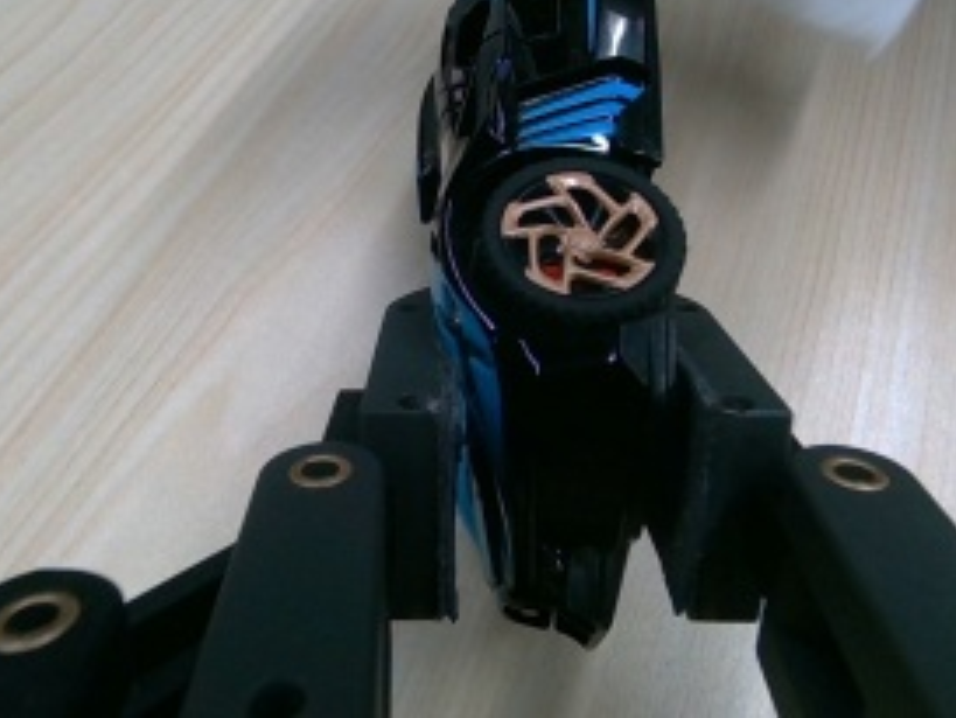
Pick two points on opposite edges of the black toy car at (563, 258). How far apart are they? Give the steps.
True size ≈ 2.6 cm
Opposite edges: (436, 270), (683, 247)
Apparent size = √((683 - 436)² + (270 - 247)²) = 248 px
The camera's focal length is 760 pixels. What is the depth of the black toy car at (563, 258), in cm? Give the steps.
Distance = focal length · true size / apparent size = 760 · 2.6 / 248 = 8.0 cm
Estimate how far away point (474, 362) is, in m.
0.081
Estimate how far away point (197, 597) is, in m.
0.065
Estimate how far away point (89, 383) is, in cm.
14.8
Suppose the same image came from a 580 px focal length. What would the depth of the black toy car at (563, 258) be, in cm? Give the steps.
Distance = focal length · true size / apparent size = 580 · 2.6 / 248 = 6.1 cm
